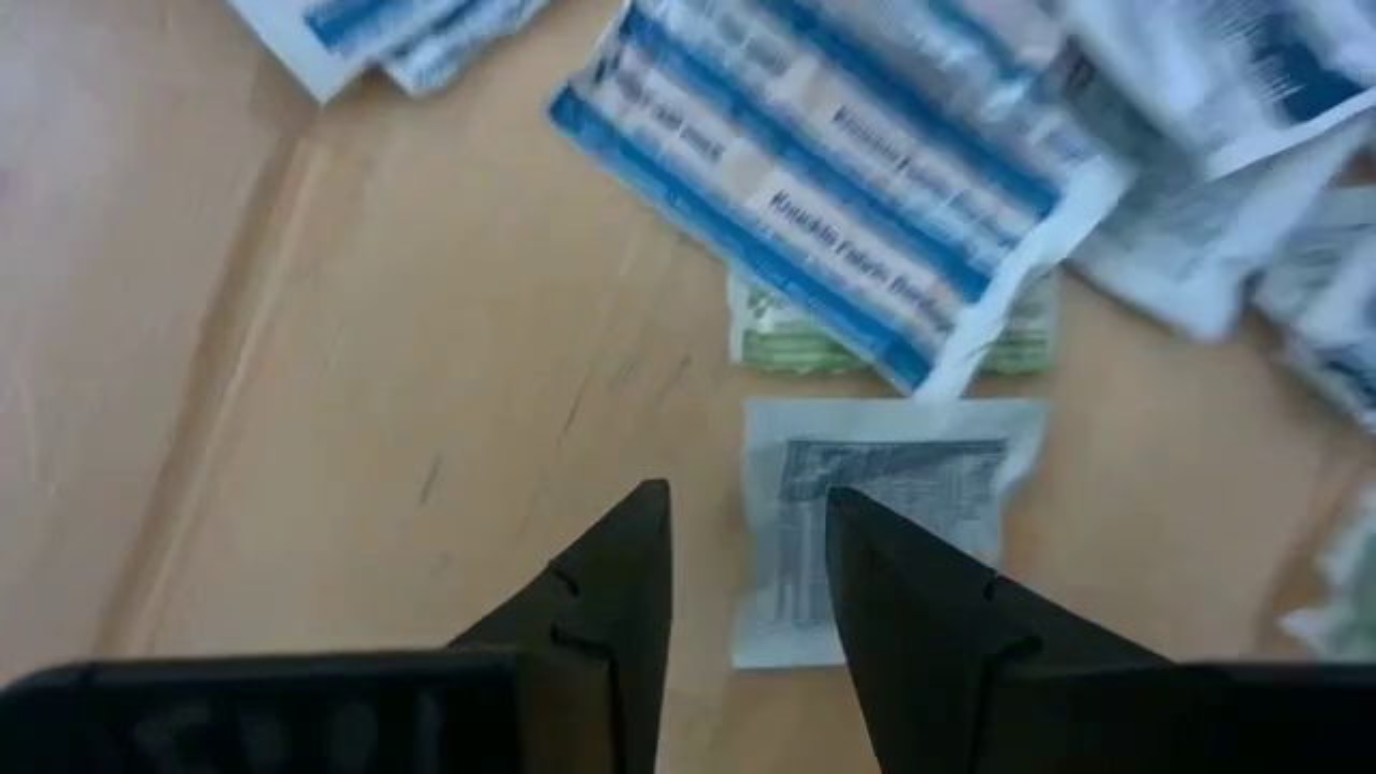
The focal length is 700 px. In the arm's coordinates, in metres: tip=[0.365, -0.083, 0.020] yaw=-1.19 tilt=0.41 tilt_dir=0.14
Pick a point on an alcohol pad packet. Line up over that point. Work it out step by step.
Alcohol pad packet: pixel (938, 459)
Where the gripper would land: (746, 507)
Offset right in the picture ≈ 0.031 m
Offset up in the picture ≈ 0.008 m
Picture right, in the arm's axes = (cos(yaw), sin(yaw)) = (cos(-1.19), sin(-1.19)) = (0.372, -0.928)
Picture up, in the arm's axes = (-sin(yaw), cos(yaw)) = (0.928, 0.372)
Move = offset right × picture right + offset up × picture up = 0.031 × (0.372, -0.928) + 0.008 × (0.928, 0.372) = (0.019, -0.026) m
New position = tip + move = (0.365, -0.083) + (0.019, -0.026) = (0.384, -0.109) m
Distance to move = √(0.019² + (-0.026)²) = 0.032 m
Lined up already (within 0.02 m)? 0.032 ≥ 0.02, so no
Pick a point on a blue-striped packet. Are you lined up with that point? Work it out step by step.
Blue-striped packet: pixel (738, 106)
Where the gripper would land: (746, 507)
Offset right in the picture ≈ -0.003 m
Offset up in the picture ≈ 0.066 m
Picture right, in the arm's axes = (cos(yaw), sin(yaw)) = (cos(-1.19), sin(-1.19)) = (0.372, -0.928)
Picture up, in the arm's axes = (-sin(yaw), cos(yaw)) = (0.928, 0.372)
Move = offset right × picture right + offset up × picture up = -0.003 × (0.372, -0.928) + 0.066 × (0.928, 0.372) = (0.060, 0.027) m
New position = tip + move = (0.365, -0.083) + (0.060, 0.027) = (0.425, -0.056) m
Distance to move = √(0.060² + 0.027²) = 0.066 m
Lined up (within 0.02 m)? 0.066 ≥ 0.02, so no
